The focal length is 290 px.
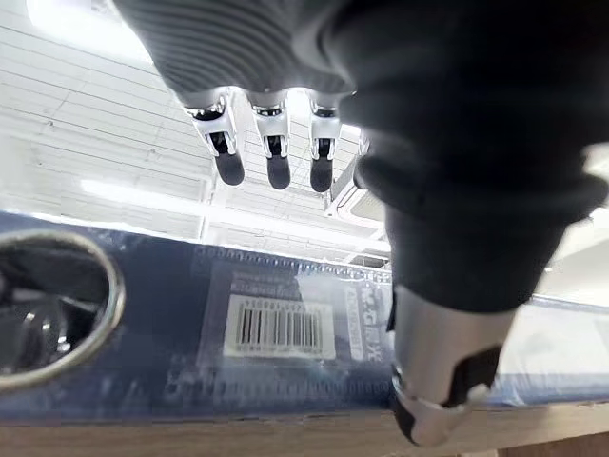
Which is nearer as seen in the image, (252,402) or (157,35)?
(157,35)

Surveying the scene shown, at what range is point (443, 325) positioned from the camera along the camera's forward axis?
0.218ft

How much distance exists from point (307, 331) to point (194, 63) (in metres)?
0.092

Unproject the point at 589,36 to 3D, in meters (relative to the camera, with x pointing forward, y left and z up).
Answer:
(0.039, -0.038, 0.027)

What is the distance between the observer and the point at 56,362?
8.7cm

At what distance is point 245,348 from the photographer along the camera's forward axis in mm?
101

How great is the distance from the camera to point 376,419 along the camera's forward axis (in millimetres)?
100

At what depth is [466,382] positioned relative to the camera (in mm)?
72

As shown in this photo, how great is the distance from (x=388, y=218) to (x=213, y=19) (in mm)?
56

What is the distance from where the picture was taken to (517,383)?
0.417 ft

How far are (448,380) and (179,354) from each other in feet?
0.261

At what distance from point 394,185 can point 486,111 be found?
0.061ft

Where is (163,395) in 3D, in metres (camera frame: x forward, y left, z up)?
(0.088, 0.045, -0.048)

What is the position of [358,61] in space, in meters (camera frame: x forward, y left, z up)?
(0.054, -0.008, 0.032)

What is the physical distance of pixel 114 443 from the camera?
0.081 m

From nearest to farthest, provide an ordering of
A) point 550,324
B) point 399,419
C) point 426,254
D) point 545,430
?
point 426,254 < point 399,419 < point 545,430 < point 550,324

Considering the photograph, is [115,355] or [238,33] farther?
[115,355]

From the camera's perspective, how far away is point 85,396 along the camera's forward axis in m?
0.084

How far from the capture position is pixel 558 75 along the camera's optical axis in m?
0.044

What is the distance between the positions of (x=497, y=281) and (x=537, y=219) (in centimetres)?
1.4

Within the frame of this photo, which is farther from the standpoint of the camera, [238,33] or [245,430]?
[245,430]

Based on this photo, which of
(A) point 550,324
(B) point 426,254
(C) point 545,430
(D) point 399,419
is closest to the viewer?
(B) point 426,254

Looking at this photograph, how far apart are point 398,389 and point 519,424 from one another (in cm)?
8.5
